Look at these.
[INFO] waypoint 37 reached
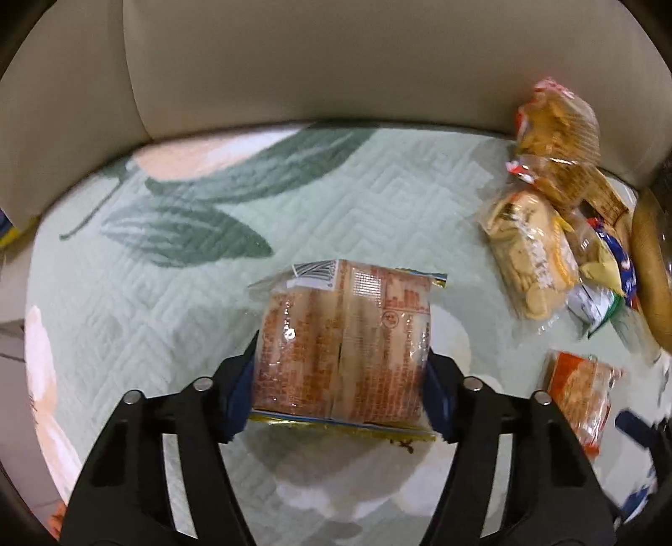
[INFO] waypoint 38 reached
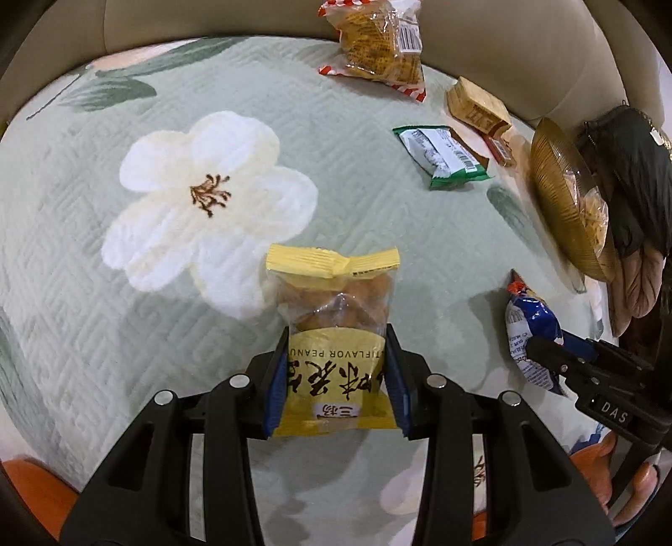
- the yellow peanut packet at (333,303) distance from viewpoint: 10 cm.
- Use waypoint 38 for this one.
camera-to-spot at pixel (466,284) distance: 18 cm.
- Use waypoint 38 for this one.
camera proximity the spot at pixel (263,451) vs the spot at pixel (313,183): The spot at pixel (263,451).
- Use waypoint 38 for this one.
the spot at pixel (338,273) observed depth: 11 cm.
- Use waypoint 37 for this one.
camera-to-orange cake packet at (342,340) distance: 9 cm.
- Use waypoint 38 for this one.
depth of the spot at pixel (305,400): 9 cm.
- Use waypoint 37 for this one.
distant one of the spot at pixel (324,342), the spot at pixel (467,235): The spot at pixel (467,235).
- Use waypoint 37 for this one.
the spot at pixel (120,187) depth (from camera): 14 cm.
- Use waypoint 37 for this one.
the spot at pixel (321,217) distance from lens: 15 cm.
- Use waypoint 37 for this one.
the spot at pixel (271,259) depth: 14 cm.
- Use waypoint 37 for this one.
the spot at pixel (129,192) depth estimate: 14 cm.
